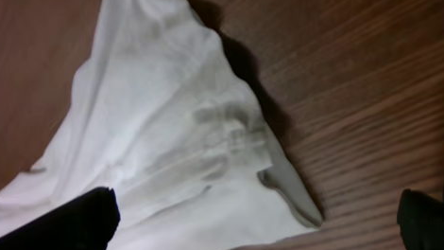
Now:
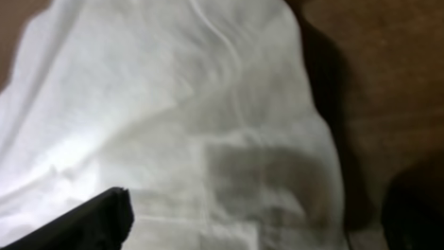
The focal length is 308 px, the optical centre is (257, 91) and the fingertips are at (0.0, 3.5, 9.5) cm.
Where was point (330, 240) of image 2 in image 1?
[259, 136]
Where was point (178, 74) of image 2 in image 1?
[169, 79]
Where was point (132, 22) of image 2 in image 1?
[139, 57]
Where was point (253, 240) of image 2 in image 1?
[226, 149]
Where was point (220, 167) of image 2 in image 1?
[202, 120]
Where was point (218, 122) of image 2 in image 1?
[196, 97]
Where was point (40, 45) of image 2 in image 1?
[89, 83]
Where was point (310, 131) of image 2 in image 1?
[239, 88]
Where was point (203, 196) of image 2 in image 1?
[197, 138]
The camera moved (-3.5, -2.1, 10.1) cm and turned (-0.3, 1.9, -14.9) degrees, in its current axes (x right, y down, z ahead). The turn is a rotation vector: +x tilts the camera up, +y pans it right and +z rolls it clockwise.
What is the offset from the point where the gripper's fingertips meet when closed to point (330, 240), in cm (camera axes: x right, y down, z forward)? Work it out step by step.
Match in image 1: (259, 136)
Lens distortion: small
Without the rotation = (259, 136) rotated by (0.3, -1.9, 14.9) degrees = (237, 132)
Disparity in y = 132 - 240 = -108 px
Pixels from centre = 132 - 91 = 41 px
Depth = (focal length * move down - pixels from centre * move ahead) / disparity = (308 * (-2.1) - 41 * 10.1) / (-108) = (-646.8 - 414.1) / (-108) = -1060.9 / (-108) = 9.8 cm
Right of the camera = (x - centre x) * depth / focal length = (330 - 257) * 9.8 / 308 = 2.3 cm
Down from the camera = (y - centre y) * depth / focal length = (240 - 91) * 9.8 / 308 = 4.7 cm
Offset = (right, down, depth) - fingertips = (2.3, 4.7, 9.8) - (0.0, 3.5, 9.5) = (2.3, 1.2, 0.3) cm
Is that point where the fingertips would close? maybe
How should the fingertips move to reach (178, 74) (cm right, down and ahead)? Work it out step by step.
Match in image 1: (169, 79)
Lens distortion: small
Without the rotation = (169, 79) rotated by (0.3, -1.9, 14.9) degrees = (164, 53)
Disparity in y = 53 - 74 = -21 px
Pixels from centre = 53 - 91 = -38 px
Depth = (focal length * move down - pixels from centre * move ahead) / disparity = (308 * (-2.1) - (-38) * 10.1) / (-21) = (-646.8 - (-383.8)) / (-21) = -263 / (-21) = 12.5 cm
Right of the camera = (x - centre x) * depth / focal length = (178 - 257) * 12.5 / 308 = -3.2 cm
Down from the camera = (y - centre y) * depth / focal length = (74 - 91) * 12.5 / 308 = -0.7 cm
Offset = (right, down, depth) - fingertips = (-3.2, -0.7, 12.5) - (0.0, 3.5, 9.5) = (-3.2, -4.2, 3.0) cm
Is that point where the fingertips would close? no
